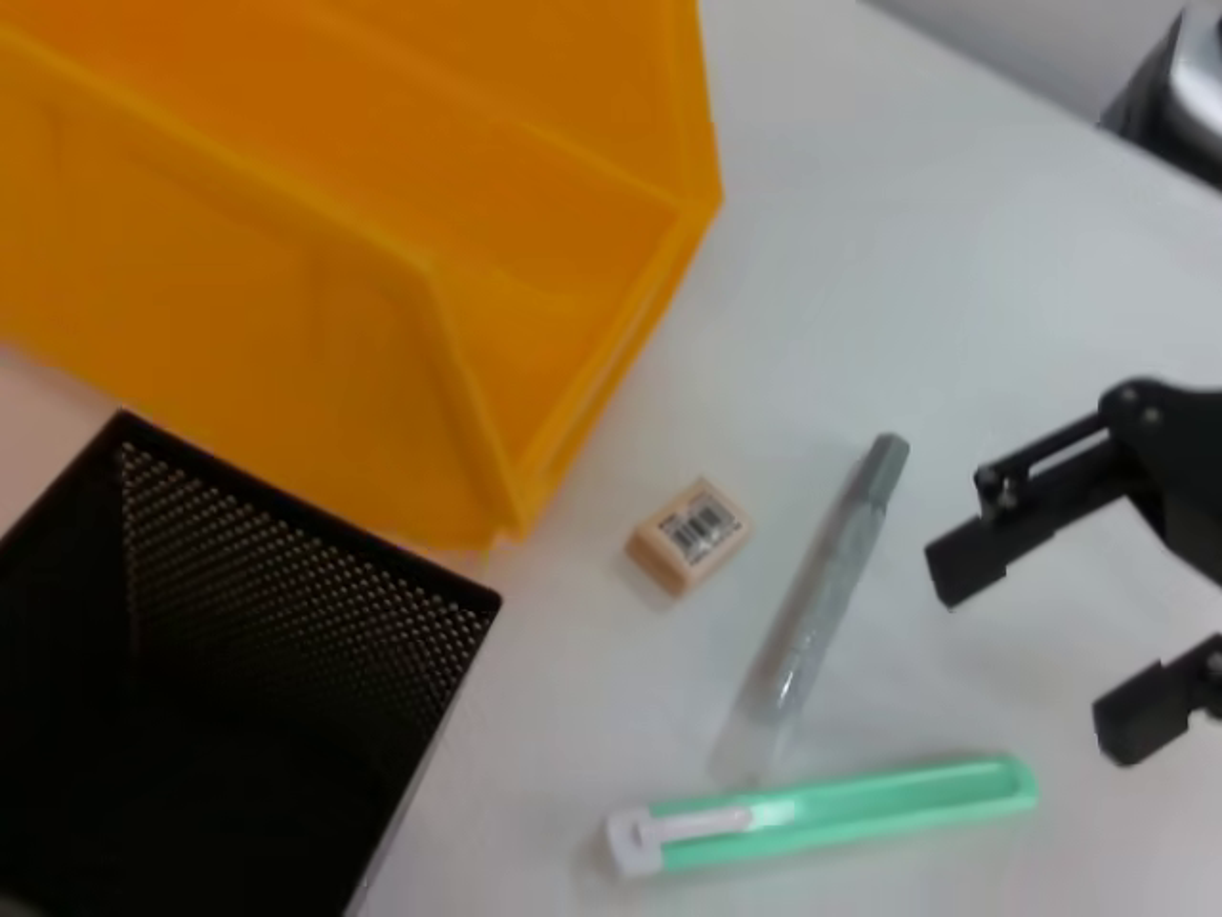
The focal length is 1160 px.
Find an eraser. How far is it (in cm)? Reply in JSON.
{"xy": [701, 526], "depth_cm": 33.9}
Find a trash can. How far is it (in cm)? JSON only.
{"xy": [231, 669], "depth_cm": 25.2}
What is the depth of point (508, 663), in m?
0.31
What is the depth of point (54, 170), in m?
0.25
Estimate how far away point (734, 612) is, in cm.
33.9
